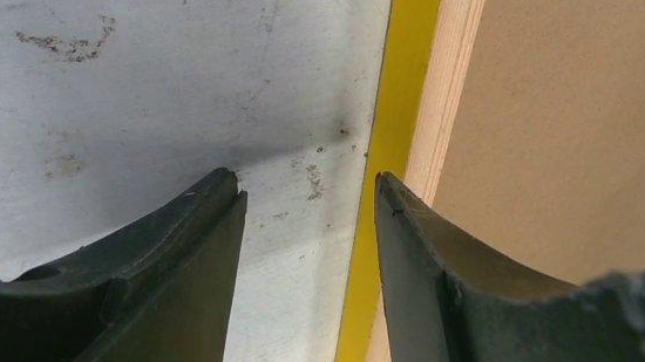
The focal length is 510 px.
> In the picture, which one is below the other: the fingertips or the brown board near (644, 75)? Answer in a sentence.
The fingertips appear below the brown board near (644, 75) in the picture.
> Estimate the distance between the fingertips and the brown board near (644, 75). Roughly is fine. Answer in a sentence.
The gap is 7 in.
